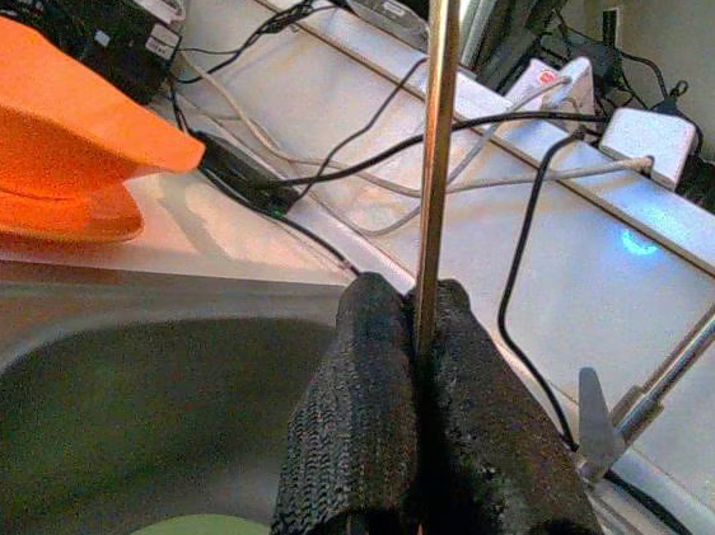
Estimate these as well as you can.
Is the camera more than 7 inches away from the brass-coloured spoon at (439,131)? Reply YES or NO. NO
Give me the depth of the point at (57,188). Round it. That's 11 inches.
If I'm looking through this camera, how far away is the point at (454,205)? Round it. Somewhere near 20 inches.
